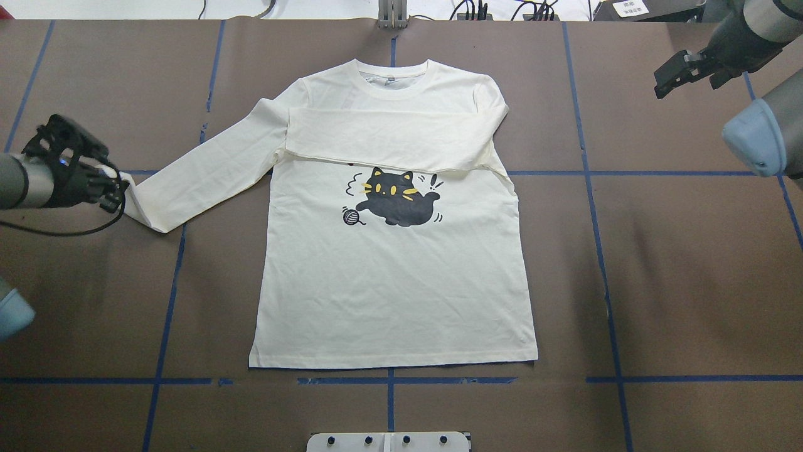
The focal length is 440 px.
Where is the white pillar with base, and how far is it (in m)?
(389, 441), 0.699 m
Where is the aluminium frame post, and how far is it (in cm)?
(392, 14), 99.1 cm
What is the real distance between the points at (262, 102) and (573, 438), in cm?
86.8
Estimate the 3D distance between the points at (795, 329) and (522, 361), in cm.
50.6
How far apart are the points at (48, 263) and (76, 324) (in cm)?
13.9
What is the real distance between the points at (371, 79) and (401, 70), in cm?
6.9
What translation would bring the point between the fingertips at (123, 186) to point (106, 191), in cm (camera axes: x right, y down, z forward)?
2.8, 1.7, -8.8
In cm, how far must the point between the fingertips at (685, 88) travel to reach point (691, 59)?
11.6
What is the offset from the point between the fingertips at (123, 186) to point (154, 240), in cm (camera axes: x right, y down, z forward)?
2.3, 10.0, 5.7
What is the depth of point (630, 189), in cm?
89.1
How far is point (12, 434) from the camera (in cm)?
71.1
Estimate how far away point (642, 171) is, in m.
0.902
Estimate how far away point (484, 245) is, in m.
0.840
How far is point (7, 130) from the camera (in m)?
0.919
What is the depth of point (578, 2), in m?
1.205
